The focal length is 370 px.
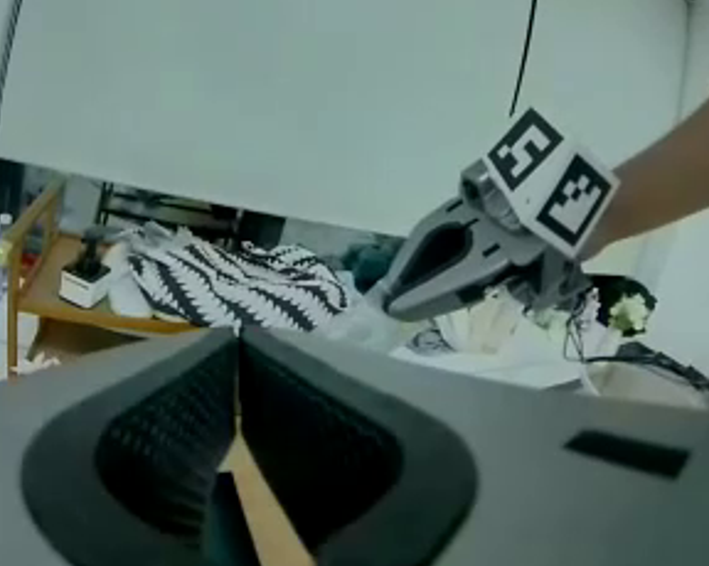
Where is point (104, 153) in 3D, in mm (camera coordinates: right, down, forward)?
(-705, -334, 855)

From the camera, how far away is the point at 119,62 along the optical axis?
29.28 inches

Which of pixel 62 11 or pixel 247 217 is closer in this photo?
pixel 62 11

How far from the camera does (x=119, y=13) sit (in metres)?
0.672

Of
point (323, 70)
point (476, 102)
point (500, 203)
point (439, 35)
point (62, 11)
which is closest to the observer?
point (500, 203)

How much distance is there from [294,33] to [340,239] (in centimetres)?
109.2

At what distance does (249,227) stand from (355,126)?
0.543 metres

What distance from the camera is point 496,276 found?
0.301 metres

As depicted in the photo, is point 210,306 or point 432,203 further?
point 432,203

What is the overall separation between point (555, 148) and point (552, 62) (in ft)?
5.374

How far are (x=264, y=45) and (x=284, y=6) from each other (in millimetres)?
138

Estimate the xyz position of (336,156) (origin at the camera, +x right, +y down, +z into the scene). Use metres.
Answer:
(-0.049, -0.407, 1.183)

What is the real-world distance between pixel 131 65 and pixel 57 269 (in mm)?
601

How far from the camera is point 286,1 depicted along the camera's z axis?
0.860 meters

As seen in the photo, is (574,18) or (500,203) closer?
(500,203)

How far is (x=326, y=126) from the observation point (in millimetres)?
1116

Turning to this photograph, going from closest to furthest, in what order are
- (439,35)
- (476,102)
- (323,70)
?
1. (323,70)
2. (439,35)
3. (476,102)

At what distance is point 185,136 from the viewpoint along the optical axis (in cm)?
93.7

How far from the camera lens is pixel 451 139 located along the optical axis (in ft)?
4.460

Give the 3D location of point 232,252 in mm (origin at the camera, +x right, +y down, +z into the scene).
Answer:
(-309, -70, 939)

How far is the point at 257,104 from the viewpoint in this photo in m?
0.983

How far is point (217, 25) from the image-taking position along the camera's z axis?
32.00 inches

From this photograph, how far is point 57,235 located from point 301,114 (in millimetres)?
785
